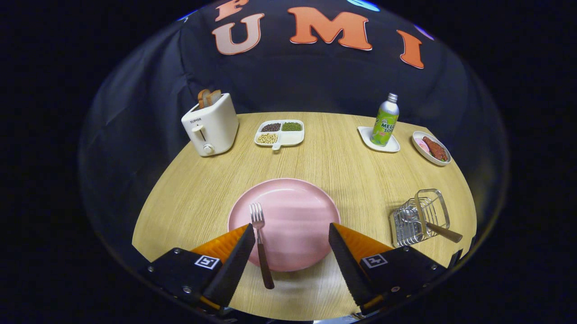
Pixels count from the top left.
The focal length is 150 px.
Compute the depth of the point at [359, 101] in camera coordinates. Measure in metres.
0.593
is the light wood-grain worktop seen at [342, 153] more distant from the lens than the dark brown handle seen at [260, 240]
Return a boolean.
true
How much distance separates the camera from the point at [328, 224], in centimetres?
24.4
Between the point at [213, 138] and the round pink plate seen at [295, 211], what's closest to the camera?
round pink plate seen at [295, 211]
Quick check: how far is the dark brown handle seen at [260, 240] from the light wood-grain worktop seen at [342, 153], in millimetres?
326
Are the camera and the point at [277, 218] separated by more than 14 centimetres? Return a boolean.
true
